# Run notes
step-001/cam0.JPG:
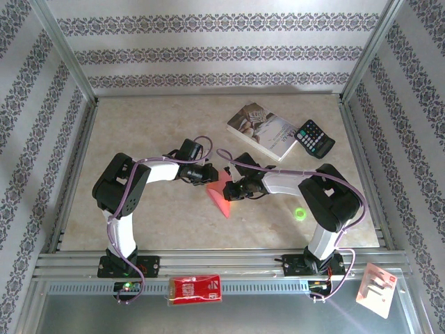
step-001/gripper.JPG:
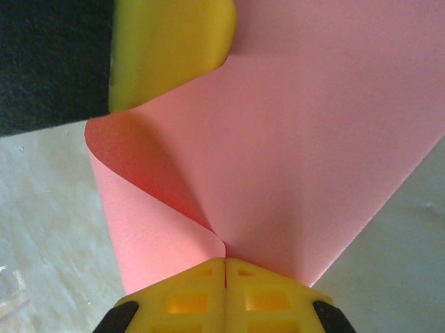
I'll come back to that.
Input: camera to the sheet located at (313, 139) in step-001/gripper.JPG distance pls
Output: 2.9 inches
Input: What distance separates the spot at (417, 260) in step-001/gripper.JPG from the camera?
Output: 2.6 inches
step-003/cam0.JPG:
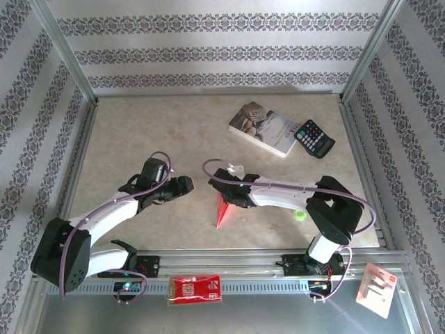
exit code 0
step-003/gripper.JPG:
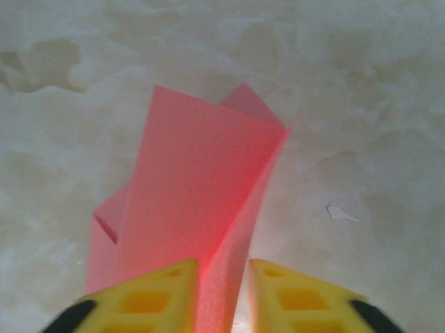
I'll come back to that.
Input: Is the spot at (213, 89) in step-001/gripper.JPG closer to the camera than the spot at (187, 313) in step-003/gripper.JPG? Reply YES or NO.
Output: NO
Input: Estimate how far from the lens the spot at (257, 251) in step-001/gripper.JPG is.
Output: 3.4 inches
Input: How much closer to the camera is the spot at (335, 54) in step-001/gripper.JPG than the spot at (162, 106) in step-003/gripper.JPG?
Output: 2.5 inches
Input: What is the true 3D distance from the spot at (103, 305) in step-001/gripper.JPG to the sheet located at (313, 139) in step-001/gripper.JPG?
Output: 5.1 inches
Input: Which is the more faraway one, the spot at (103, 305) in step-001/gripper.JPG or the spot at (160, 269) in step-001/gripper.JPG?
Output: the spot at (103, 305) in step-001/gripper.JPG
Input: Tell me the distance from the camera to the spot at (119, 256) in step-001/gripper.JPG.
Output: 4.9 inches
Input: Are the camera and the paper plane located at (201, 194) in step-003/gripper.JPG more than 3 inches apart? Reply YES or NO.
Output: YES
